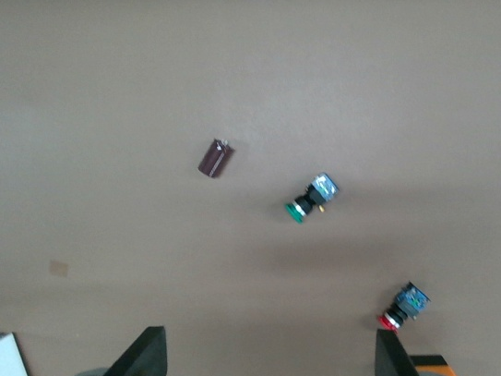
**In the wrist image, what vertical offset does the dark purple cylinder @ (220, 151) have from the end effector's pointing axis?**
0.097m up.

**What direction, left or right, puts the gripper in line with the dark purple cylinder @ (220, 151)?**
Left.

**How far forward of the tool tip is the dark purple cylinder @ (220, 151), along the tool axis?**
About 0.361m.

